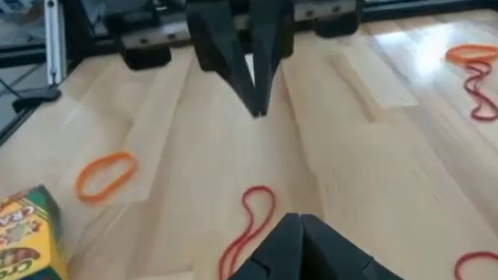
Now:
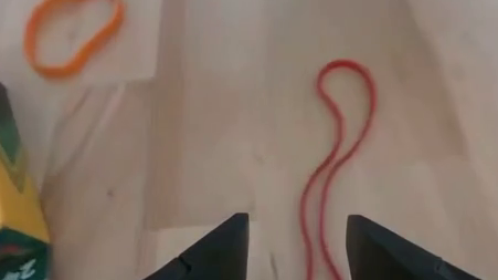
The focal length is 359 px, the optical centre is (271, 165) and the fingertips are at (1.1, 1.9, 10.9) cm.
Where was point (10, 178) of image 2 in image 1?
[56, 246]
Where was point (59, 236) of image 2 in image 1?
out of view
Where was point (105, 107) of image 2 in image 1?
[116, 216]
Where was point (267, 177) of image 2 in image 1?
[204, 247]
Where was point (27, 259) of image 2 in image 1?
out of view
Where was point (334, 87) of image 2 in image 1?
[251, 200]
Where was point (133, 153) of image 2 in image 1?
[127, 239]
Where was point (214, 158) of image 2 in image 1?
[175, 239]
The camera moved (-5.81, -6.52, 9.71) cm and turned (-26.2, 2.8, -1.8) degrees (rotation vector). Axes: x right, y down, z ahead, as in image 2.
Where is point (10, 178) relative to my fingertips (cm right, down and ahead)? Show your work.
Same point in image 1: (56, 246)
Lens distortion: small
Corrected for the turn = (56, 246) rotated by (26.2, -2.8, 1.8) degrees = (30, 71)
Parallax in y = 71 - 178 = -107 px
Pixels from centre = 71 - 165 = -94 px
Depth = (focal length * move down - pixels from centre * move ahead) / parallax = (359 * (-6.52) - (-94) * 9.71) / (-107) = (-2340.68 - (-912.74)) / (-107) = -1427.94 / (-107) = 13.3 cm
Right of the camera ~ -9.8 cm
Down from the camera ~ 0.5 cm
Offset = (right, down, depth) - fingertips = (-9.8, 0.5, 13.3) - (1.1, 1.9, 10.9) = (-10.9, -1.4, 2.4) cm
Is that point where the fingertips would close? no
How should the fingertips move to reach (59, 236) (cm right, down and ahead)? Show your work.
Same point in image 1: out of view, so can't triangulate
Depth by eye ~ 14.4 cm
Right of the camera = (x - centre x) * depth / focal length = (59 - 271) * 14.4 / 359 = -8.5 cm
Down from the camera = (y - centre y) * depth / focal length = (236 - 165) * 14.4 / 359 = 2.8 cm
Offset = (right, down, depth) - fingertips = (-8.5, 2.8, 14.4) - (1.1, 1.9, 10.9) = (-9.6, 0.9, 3.5) cm
Is that point where the fingertips would close? no
